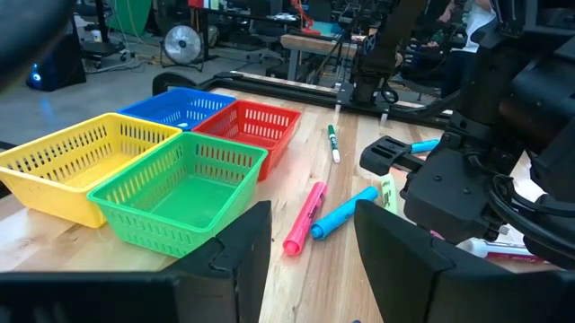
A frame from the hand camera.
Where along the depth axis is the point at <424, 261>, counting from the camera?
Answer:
0.2 ft.
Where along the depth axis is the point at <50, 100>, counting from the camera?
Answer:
8.6 ft.
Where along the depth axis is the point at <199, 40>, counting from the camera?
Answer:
12.2 ft.
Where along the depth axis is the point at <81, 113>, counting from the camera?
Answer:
8.1 ft.
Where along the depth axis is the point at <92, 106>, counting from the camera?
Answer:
8.7 ft.
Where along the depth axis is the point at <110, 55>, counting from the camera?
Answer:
11.5 ft.
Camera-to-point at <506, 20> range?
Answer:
0.6 ft.
